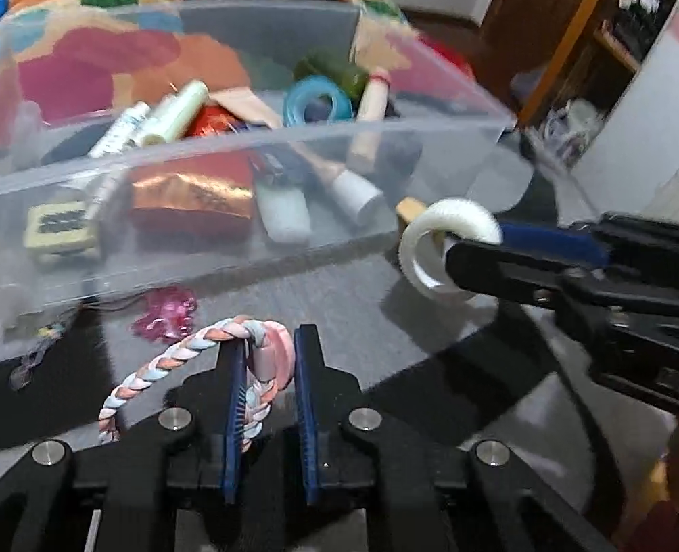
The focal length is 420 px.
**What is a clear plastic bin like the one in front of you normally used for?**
It is normally used for storing and organizing small items.

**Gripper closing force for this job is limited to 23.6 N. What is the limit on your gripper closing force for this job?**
23.6 N

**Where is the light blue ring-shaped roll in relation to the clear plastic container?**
Inside the clear container

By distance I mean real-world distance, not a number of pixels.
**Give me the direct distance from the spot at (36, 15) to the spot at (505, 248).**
64.1 cm

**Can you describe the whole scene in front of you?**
A clear plastic bin holding assorted small items sits on a grey and black patterned fabric surface. In front of it, a black gripper is around a braided pink, white and bluish loop, and a shiny pink trinket lies nearby. Another black gripper on the right is at a white ring-shaped object.

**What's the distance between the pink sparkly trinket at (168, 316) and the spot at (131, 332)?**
1.7 cm

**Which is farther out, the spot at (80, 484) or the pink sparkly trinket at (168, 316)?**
the pink sparkly trinket at (168, 316)

